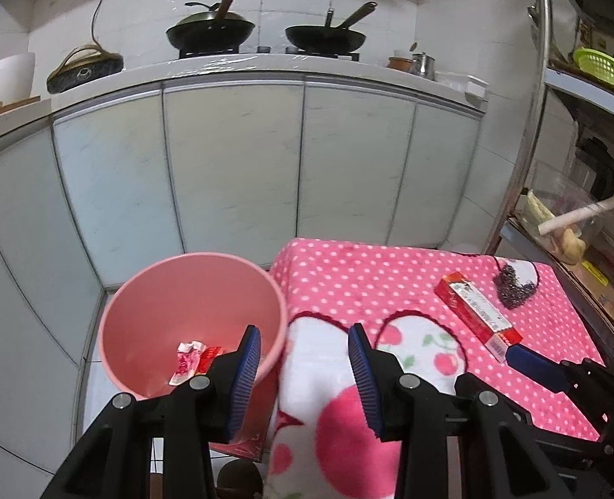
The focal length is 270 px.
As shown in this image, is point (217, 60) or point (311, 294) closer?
point (311, 294)

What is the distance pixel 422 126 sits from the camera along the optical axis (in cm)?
83.1

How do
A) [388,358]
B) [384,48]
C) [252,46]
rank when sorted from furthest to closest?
[384,48]
[252,46]
[388,358]

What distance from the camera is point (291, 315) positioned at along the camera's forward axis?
28.3cm

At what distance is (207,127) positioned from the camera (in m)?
0.657

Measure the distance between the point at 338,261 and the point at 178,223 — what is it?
2.085ft

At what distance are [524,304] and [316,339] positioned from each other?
338 mm

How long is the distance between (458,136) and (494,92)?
0.277 metres

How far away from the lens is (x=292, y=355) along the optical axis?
0.783 feet

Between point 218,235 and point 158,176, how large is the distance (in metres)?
0.283

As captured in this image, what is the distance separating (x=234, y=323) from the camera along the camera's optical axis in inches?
15.56

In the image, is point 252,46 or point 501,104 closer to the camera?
point 501,104

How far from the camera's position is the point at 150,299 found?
1.060ft

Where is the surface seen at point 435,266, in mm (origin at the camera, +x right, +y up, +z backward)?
(189, -23, -366)

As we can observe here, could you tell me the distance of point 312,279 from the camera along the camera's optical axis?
0.325 metres

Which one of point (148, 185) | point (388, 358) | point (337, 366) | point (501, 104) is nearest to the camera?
point (388, 358)

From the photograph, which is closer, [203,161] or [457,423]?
[457,423]

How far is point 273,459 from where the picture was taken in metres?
0.162

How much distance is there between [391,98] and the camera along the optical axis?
744 millimetres

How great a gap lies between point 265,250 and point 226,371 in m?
0.882

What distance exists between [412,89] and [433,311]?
2.544 ft

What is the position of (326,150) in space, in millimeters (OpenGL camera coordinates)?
(61, 309, -803)

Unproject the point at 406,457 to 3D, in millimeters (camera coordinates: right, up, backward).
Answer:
(24, -49, -47)
